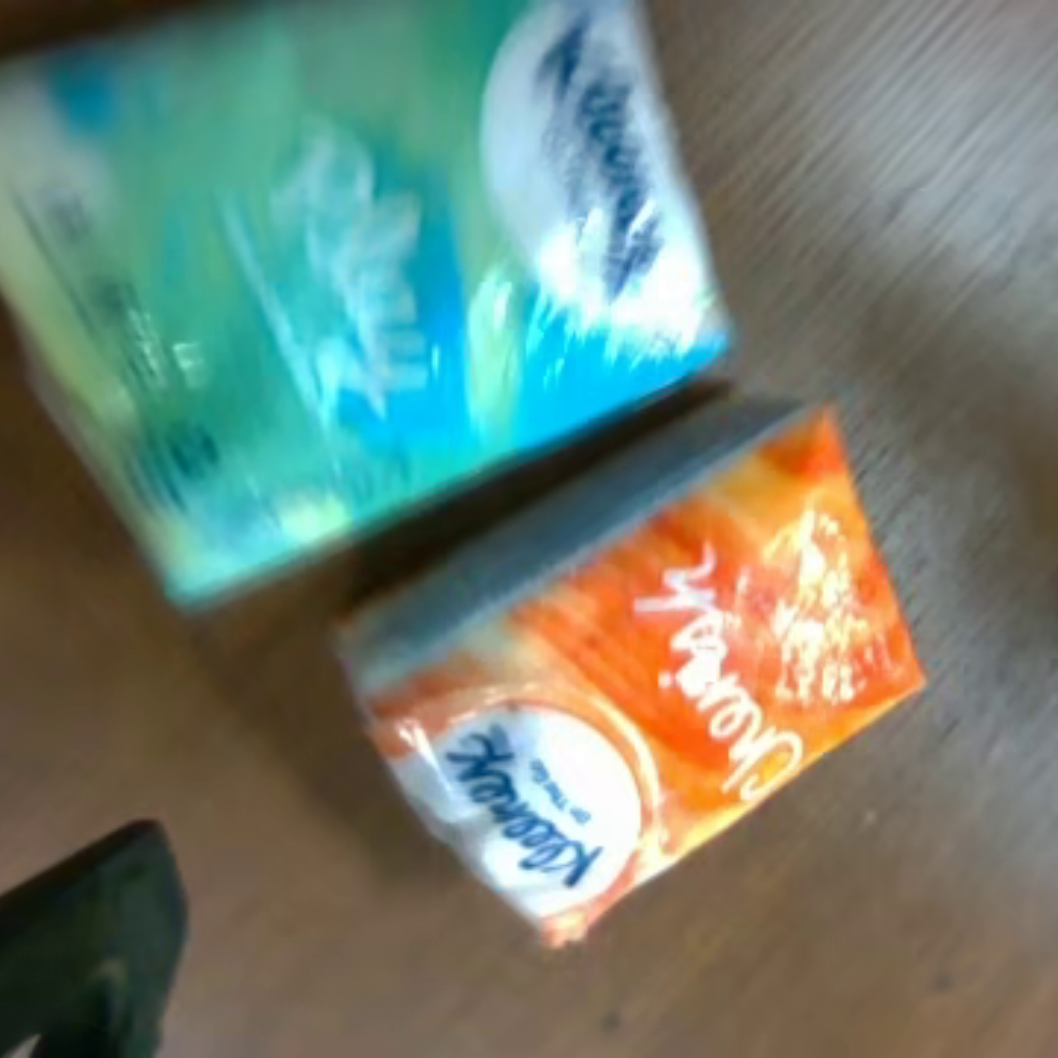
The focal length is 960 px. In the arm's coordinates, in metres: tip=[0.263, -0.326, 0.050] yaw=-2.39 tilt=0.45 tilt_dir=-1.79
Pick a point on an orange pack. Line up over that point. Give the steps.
Orange pack: pixel (606, 709)
Where the gripper would land: (540, 745)
Gap right in the picture ~ 0.008 m
Gap up in the picture ~ 0.003 m
Picture right, in the arm's axes = (cos(yaw), sin(yaw)) = (cos(-2.39), sin(-2.39)) = (-0.731, -0.683)
Picture up, in the arm's axes = (-sin(yaw), cos(yaw)) = (0.683, -0.731)
Move = gap right * picture right + gap up * picture up = 0.008 * (-0.731, -0.683) + 0.003 * (0.683, -0.731) = (-0.004, -0.008) m
Goal = tip + move = (0.263, -0.326) + (-0.004, -0.008) = (0.259, -0.334) m
Distance to move = sqrt((-0.004)**2 + (-0.008)**2) = 0.009 m
Lined up already (within 0.02 m)? 0.009 < 0.02, so yes
